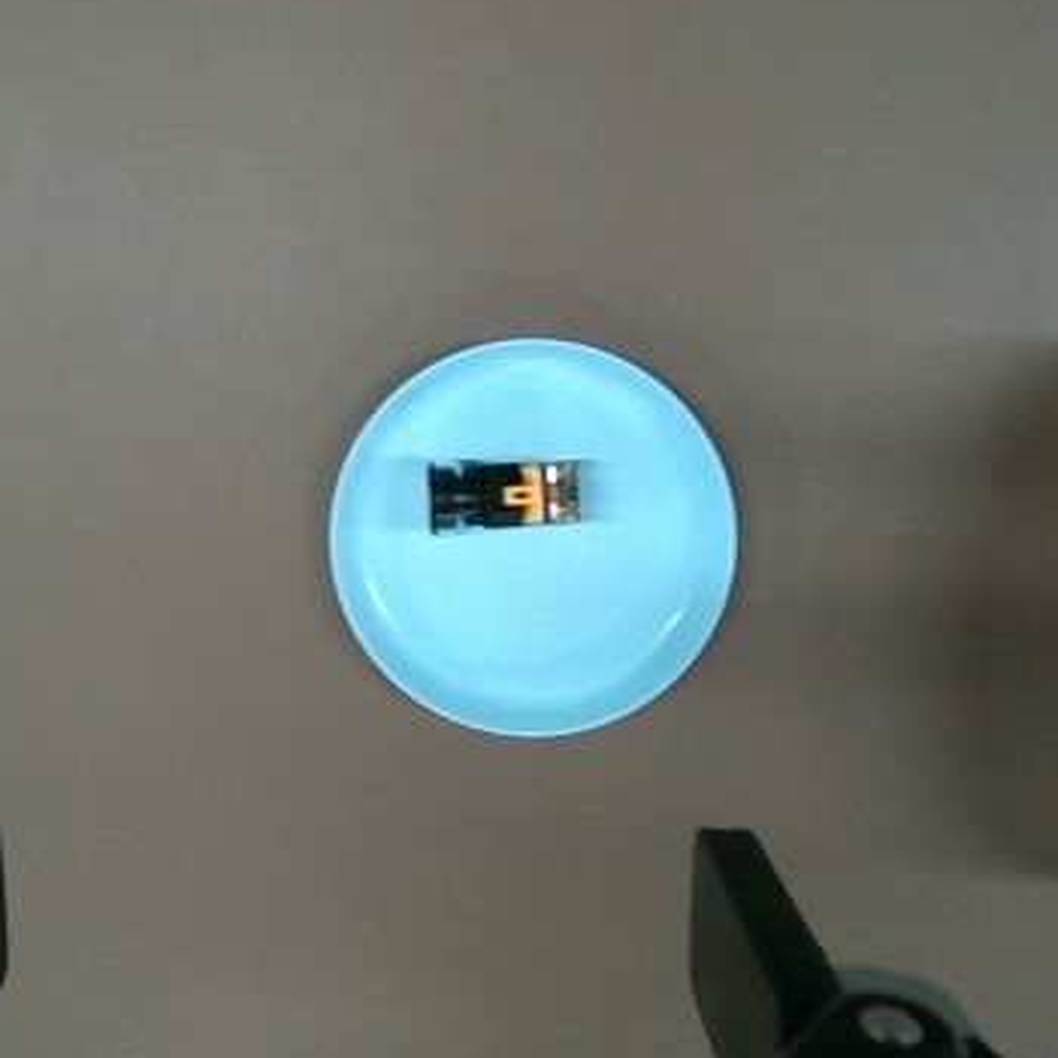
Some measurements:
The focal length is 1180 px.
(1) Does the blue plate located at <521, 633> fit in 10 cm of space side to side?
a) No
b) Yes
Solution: a
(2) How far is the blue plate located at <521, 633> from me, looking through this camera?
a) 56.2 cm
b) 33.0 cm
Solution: a
